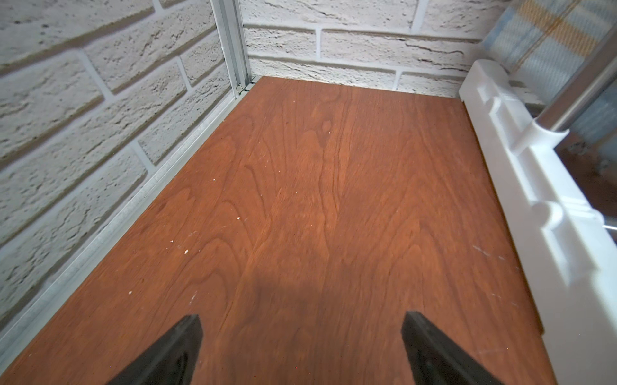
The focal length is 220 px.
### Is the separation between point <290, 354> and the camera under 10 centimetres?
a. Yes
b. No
b

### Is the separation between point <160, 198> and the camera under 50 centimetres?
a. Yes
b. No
a

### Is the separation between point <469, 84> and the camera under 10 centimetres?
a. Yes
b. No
b

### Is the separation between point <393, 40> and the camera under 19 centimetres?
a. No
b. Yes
a

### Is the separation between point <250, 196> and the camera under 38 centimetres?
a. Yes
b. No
a

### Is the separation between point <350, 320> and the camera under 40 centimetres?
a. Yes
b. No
a

